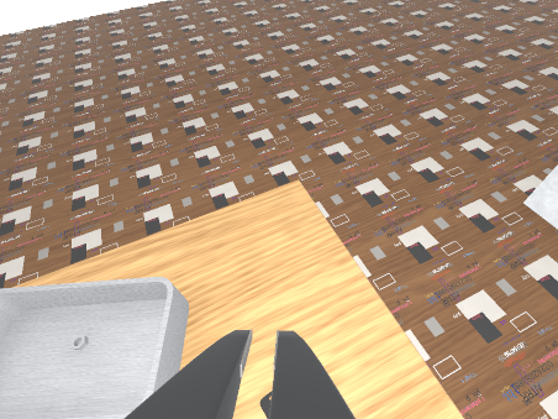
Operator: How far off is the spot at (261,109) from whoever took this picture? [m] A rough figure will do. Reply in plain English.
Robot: It's about 2.0 m away.
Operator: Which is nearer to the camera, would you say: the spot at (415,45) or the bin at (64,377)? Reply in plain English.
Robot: The bin at (64,377) is closer to the camera.
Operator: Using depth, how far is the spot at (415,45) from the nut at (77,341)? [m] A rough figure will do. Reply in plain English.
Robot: Estimated: 2.9 m.
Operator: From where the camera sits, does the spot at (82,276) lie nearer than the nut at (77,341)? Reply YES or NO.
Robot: NO
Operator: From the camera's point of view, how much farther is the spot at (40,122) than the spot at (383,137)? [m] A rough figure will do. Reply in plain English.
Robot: I'd say 0.4 m.
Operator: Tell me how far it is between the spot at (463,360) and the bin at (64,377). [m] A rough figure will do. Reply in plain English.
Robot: approx 1.1 m
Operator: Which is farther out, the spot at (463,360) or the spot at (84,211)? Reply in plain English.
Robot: That's the spot at (84,211).
